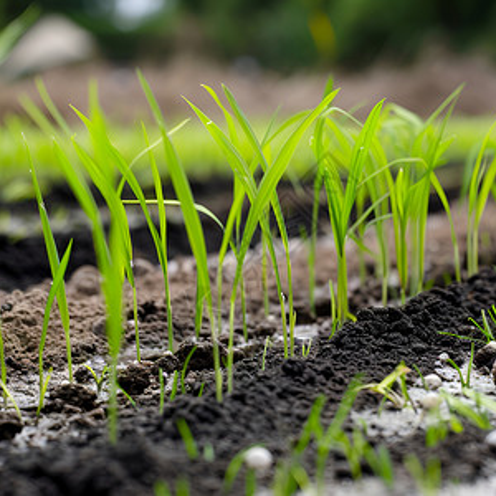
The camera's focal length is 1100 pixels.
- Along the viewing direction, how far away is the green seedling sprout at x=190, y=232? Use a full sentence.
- The camera sees the green seedling sprout at x=190, y=232 at a depth of 42.5 centimetres.
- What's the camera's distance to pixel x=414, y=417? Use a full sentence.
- The estimated depth of pixel x=414, y=417 from the camera is 40.1 centimetres.
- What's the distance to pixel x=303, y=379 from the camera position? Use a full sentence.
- Looking through the camera, pixel x=303, y=379 is about 41.9 centimetres away.
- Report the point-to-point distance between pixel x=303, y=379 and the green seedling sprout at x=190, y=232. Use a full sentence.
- Between pixel x=303, y=379 and the green seedling sprout at x=190, y=232, the distance is 7.1 centimetres.
